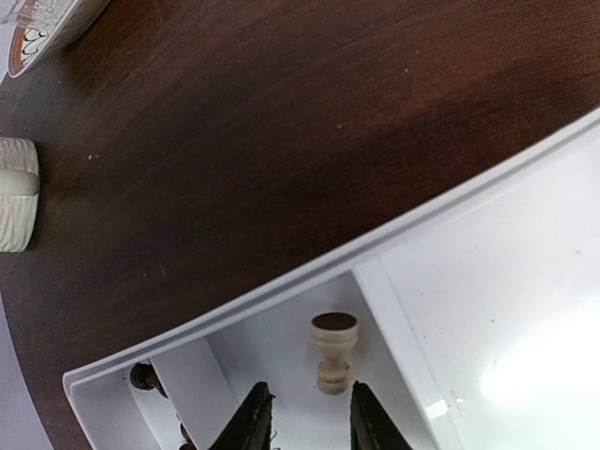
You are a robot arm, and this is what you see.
Quick check: how far is pixel (x=415, y=14) from pixel (x=100, y=111)? I need it in centimeters. Leave out the unit.
18.4
Distance of pixel (x=415, y=14) from the lens? I need it in centimeters. Leave out the unit.
9.6
Please tell me the depth of pixel (x=215, y=246) as seen from the camera. I need it in centimeters. Leave out the unit.
12.7
From where the camera stands, is pixel (x=100, y=111) or pixel (x=169, y=367) closer?
pixel (x=169, y=367)
Camera distance of pixel (x=527, y=281)? I need it in centimeters. Leave out the unit.
8.3
